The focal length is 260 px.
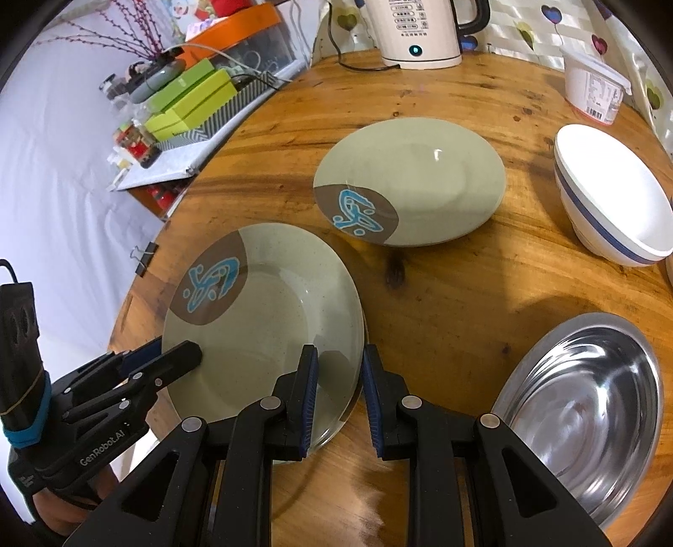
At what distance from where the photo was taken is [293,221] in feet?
0.698

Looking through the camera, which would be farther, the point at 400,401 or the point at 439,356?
the point at 439,356

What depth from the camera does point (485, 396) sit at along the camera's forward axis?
0.378ft

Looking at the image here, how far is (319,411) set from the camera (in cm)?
11.6

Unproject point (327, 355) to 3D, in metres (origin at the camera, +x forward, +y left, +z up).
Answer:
(0.128, 0.004, -0.036)

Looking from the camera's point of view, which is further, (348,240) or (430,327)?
(348,240)

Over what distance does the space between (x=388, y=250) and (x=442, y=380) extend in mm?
91

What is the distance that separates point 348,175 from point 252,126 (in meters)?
0.264

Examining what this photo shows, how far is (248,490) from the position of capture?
0.042 m

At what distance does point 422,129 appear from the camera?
19.2 centimetres

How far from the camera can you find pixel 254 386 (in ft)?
0.457

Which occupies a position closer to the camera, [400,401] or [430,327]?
[400,401]

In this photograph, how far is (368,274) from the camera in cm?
17.0

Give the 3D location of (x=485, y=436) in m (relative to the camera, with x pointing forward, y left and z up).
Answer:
(0.056, -0.043, -0.043)

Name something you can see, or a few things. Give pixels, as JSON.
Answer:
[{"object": "steel bowl", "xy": [589, 404]}]

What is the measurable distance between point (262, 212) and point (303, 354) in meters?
0.167

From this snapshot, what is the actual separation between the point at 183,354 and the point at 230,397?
4.2cm

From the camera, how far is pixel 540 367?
83 millimetres
